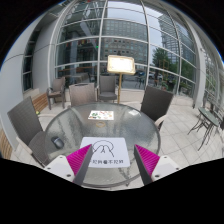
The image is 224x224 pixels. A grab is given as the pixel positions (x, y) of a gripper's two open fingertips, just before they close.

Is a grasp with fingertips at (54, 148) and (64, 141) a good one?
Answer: Yes

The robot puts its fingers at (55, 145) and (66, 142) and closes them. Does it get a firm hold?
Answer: No

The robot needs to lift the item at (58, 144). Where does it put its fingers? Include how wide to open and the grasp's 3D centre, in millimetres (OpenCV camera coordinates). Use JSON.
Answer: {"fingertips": [[52, 144], [63, 140]], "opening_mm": 80, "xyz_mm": [-338, 193, 440]}

